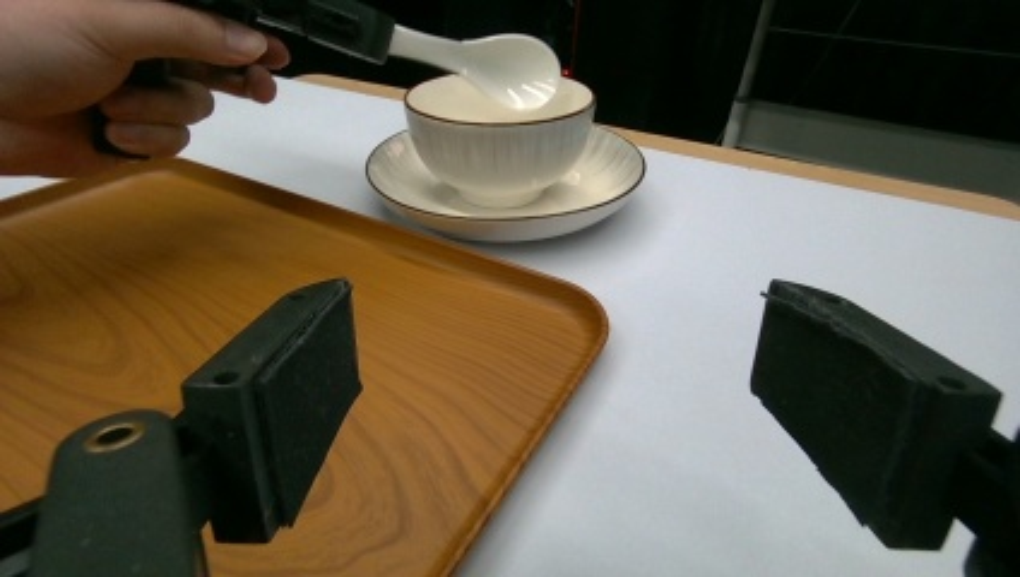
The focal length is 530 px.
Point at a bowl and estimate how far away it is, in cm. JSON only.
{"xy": [496, 150], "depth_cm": 28.4}
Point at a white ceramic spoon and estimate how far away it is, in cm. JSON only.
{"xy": [508, 63], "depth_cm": 33.0}
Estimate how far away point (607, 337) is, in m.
0.231
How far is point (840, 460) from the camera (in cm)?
8.0
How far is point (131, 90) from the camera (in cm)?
24.3
